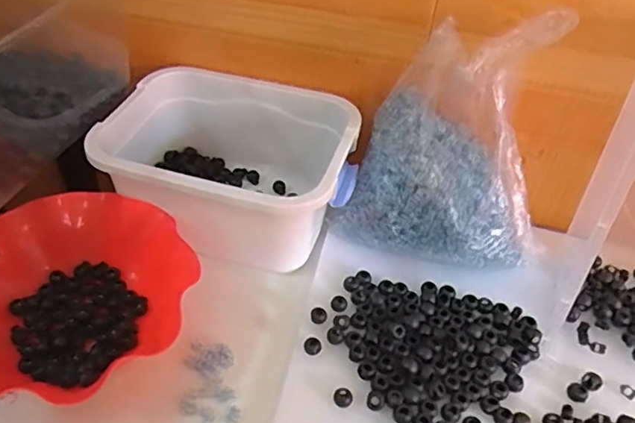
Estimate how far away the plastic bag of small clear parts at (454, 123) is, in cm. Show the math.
Endpoints: (548, 11), (493, 266)
Actual span ≈ 24.4 cm
Apparent span = sqrt((548 - 493)^2 + (266 - 11)^2) = 261 px
Focal length ≈ 560 px
Distance from the camera = focal length * actual span / apparent span = 560 * 24.4 / 261 = 52.4 cm
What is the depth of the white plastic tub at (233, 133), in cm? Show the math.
Endpoints: (89, 131), (335, 194)
Actual span ≈ 27.9 cm
Apparent span = sqrt((335 - 89)^2 + (194 - 131)^2) = 254 px
Distance from the camera = focal length * actual span / apparent span = 560 * 27.9 / 254 = 61.5 cm
